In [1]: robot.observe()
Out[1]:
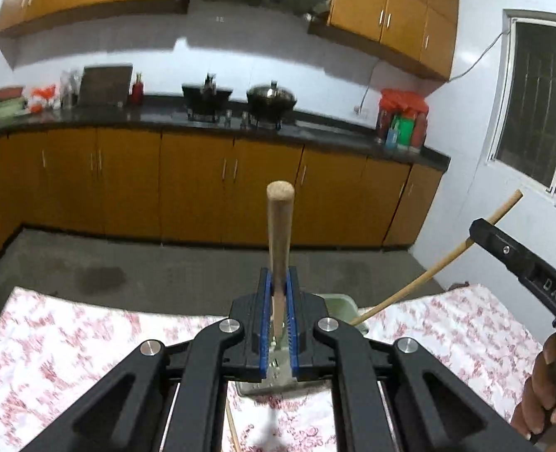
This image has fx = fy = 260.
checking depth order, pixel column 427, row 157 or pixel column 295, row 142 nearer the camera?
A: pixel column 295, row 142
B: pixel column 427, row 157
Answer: A
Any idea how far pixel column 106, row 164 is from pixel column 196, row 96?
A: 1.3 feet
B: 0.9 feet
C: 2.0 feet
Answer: C
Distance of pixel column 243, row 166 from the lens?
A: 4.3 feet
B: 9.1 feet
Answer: A
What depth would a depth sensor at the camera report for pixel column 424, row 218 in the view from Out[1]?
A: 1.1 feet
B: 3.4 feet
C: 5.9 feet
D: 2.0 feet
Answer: C
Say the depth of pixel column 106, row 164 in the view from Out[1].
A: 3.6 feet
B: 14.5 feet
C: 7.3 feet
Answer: A
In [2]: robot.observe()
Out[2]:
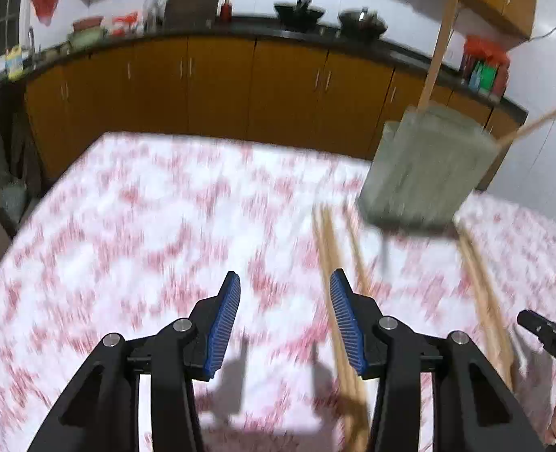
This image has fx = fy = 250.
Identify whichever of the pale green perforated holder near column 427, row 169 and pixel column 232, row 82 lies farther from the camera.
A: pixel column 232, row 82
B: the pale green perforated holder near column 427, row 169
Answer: A
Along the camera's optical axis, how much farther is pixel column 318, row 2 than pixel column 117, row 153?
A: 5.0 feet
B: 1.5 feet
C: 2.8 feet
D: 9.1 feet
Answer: C
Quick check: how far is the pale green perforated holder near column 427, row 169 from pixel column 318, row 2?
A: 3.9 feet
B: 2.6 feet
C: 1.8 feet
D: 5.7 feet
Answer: D
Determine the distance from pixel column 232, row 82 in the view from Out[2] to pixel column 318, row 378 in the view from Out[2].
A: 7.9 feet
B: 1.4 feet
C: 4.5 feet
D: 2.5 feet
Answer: C
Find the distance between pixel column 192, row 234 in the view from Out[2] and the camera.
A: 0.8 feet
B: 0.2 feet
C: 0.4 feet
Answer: A
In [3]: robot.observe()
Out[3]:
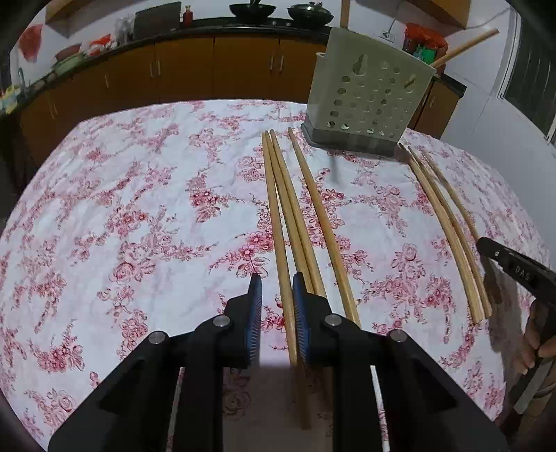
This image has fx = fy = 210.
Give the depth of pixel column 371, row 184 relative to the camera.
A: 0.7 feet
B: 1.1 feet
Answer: A
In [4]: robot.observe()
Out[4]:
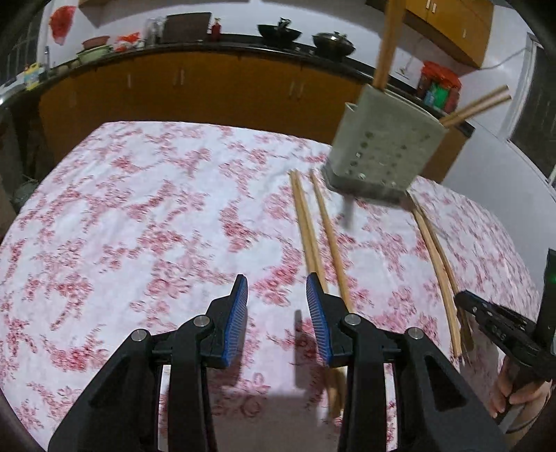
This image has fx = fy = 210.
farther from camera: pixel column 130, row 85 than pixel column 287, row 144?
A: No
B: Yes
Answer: B
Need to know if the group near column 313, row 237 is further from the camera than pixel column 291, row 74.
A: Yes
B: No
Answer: B
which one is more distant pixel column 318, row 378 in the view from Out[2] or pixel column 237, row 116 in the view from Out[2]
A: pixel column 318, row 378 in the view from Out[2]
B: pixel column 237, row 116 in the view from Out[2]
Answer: B
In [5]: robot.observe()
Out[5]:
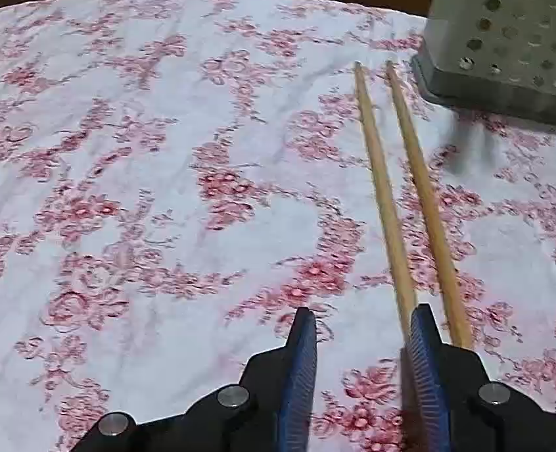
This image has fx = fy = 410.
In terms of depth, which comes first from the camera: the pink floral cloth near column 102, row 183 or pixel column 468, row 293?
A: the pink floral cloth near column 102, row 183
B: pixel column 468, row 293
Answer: B
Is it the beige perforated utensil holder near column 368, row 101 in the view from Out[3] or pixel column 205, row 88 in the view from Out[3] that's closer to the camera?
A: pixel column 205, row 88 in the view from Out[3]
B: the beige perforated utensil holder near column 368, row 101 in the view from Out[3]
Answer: B
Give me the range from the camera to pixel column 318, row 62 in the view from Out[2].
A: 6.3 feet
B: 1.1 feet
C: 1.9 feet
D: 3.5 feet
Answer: D
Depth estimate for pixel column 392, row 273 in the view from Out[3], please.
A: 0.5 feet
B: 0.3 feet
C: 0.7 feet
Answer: A
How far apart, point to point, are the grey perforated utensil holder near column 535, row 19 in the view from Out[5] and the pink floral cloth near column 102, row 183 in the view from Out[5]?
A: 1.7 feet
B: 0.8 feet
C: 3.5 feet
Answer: B
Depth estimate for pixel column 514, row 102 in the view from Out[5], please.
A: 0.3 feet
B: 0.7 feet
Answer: B
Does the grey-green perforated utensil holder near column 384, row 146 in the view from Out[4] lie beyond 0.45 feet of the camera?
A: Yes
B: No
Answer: A
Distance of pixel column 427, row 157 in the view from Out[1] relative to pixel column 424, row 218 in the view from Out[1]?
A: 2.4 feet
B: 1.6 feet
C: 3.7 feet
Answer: B
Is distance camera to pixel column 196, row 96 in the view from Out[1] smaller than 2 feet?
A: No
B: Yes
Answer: A
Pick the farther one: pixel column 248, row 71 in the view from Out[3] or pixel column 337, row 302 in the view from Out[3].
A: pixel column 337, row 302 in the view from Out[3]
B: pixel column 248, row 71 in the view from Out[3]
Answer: B
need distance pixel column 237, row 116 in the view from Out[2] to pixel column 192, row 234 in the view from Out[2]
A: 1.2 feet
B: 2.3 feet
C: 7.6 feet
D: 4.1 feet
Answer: D
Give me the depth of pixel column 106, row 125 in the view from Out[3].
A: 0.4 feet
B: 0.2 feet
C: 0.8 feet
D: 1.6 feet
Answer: C
